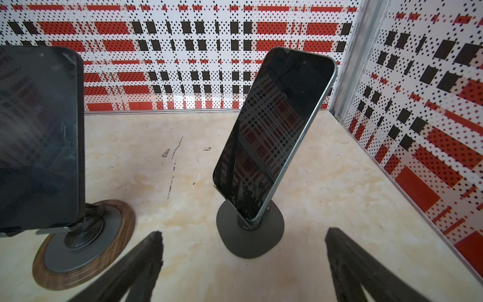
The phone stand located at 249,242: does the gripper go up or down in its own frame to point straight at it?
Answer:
The gripper should go down.
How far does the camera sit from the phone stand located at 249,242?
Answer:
Depth: 19.4 cm.
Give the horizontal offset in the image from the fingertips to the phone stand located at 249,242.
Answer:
Something like 0.7 cm right.
